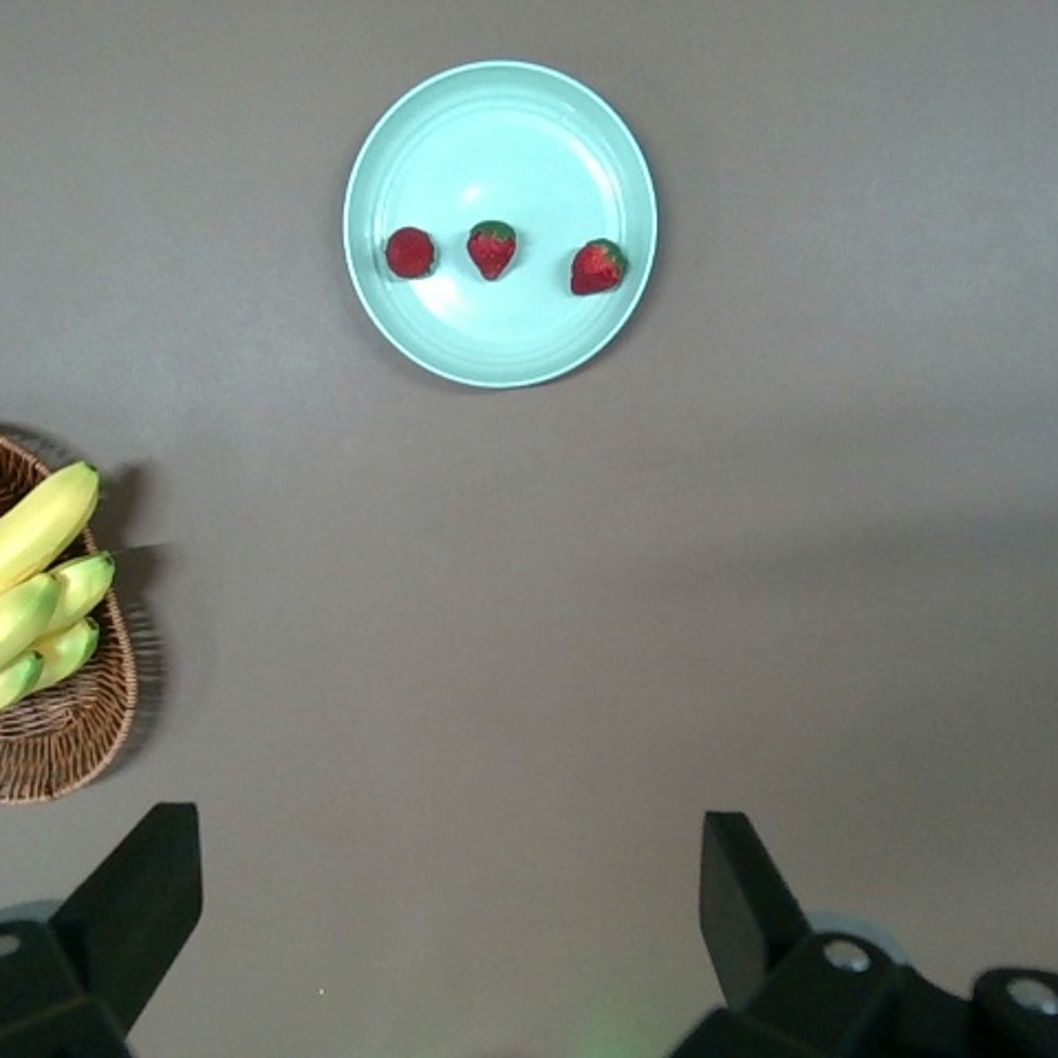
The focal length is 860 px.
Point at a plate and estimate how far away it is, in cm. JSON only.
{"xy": [510, 142], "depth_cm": 54.7}
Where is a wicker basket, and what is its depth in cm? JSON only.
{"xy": [45, 748], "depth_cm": 62.7}
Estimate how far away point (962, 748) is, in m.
0.619
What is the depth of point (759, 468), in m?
0.586
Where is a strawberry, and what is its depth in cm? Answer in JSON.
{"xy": [490, 241], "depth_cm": 53.1}
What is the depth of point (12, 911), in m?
0.668
